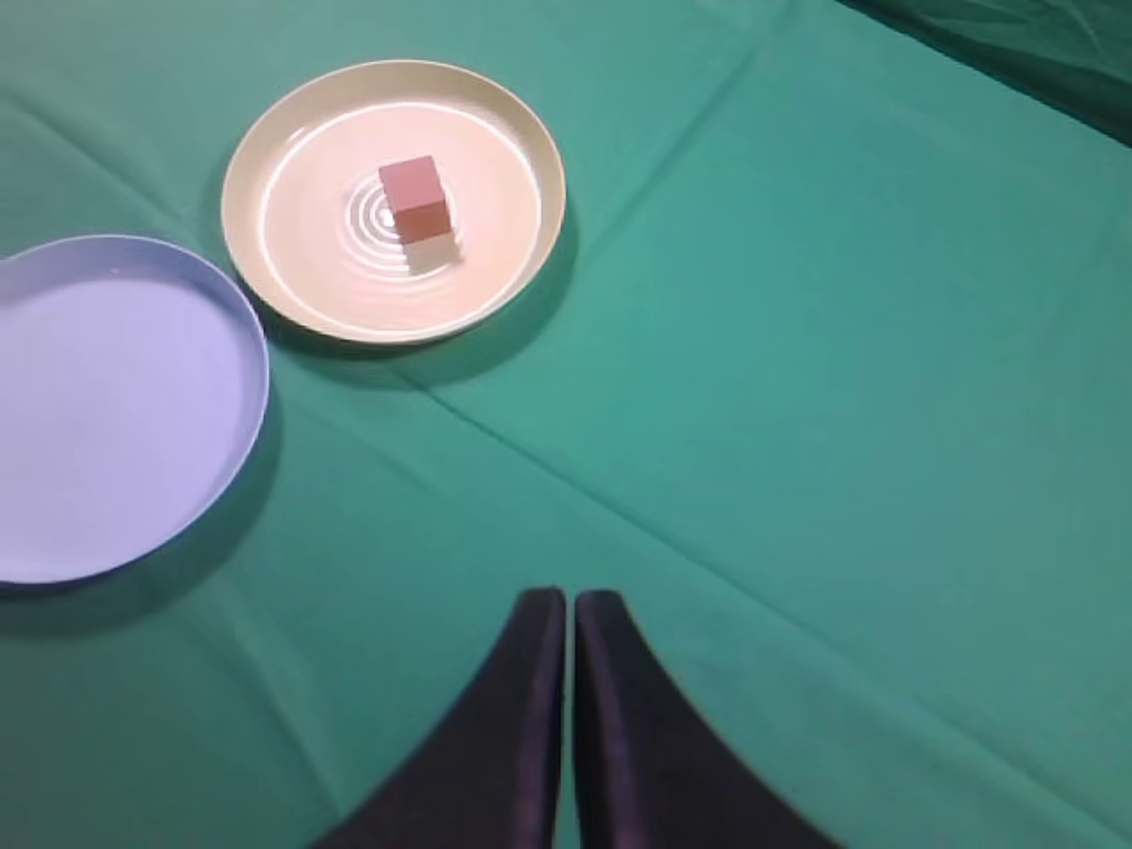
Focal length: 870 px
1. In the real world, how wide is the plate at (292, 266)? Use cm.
approximately 19.5 centimeters
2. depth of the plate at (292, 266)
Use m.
approximately 0.494 meters
